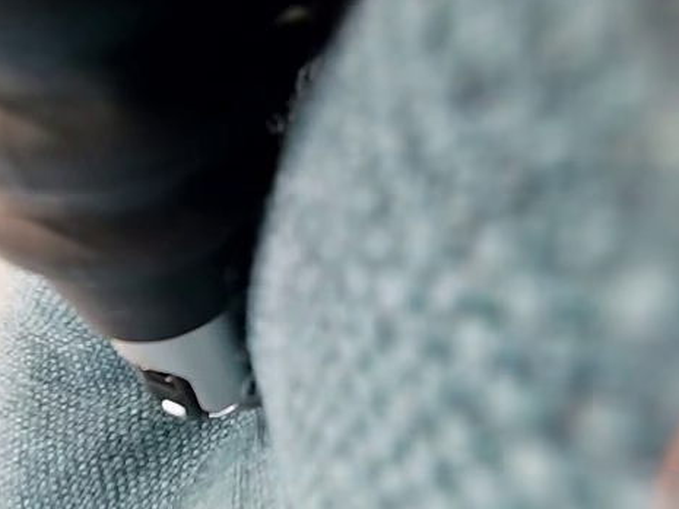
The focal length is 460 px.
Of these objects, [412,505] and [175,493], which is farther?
[175,493]

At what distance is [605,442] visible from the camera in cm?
4.7

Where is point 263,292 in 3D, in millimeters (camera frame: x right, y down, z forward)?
(-13, 7, 79)

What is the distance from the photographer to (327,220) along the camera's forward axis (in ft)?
0.22

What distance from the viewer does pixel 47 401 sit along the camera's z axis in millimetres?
90

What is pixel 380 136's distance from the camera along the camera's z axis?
60 mm

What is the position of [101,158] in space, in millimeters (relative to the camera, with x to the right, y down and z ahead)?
(-29, -12, 55)

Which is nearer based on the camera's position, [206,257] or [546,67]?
[546,67]

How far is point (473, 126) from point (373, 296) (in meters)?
0.02

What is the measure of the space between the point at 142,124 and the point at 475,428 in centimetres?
5.3

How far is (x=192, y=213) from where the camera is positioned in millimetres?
67

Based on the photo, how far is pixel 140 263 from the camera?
7.0 cm

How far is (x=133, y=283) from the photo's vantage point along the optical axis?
0.239ft

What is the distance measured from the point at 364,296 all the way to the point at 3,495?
8.8cm

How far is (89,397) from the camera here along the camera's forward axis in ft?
0.30

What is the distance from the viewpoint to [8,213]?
62mm

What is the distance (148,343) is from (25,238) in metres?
0.03

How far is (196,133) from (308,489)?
0.190 ft

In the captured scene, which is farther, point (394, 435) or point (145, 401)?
point (145, 401)

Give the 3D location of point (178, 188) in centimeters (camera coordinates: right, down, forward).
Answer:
(-2.3, -0.9, 6.4)

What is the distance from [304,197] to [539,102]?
0.03m
